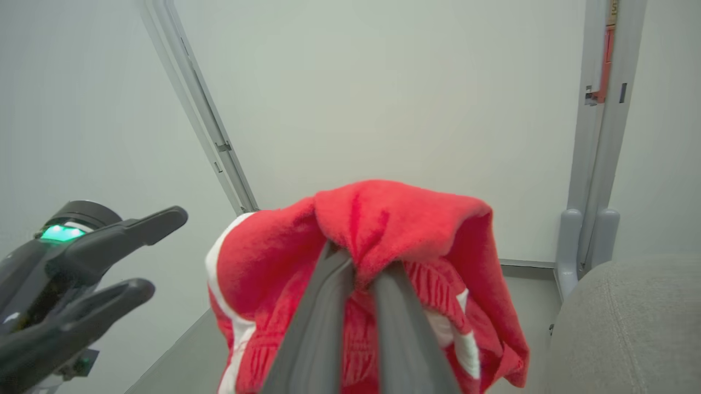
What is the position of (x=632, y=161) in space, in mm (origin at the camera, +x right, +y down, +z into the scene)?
(552, -70, 499)

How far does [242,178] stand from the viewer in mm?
968

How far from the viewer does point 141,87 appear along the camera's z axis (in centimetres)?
65.2

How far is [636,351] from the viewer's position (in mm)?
238

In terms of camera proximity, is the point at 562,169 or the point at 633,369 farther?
the point at 562,169

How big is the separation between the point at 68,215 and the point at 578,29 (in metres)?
0.72

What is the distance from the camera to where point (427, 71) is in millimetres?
574

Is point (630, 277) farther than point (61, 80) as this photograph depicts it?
No

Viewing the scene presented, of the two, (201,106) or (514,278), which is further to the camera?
(201,106)

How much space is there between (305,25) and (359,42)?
14.0 cm

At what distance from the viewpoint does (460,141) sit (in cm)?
61.6

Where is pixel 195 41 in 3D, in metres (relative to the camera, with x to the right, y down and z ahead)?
(-0.450, -0.455, 0.764)

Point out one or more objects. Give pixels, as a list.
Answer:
- red cloth (394, 218)

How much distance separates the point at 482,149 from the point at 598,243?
1.089ft

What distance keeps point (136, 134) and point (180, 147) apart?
111 millimetres

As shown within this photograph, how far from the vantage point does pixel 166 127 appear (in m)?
0.70

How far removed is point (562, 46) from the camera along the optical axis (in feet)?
1.53

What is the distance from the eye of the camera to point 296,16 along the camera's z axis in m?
0.62
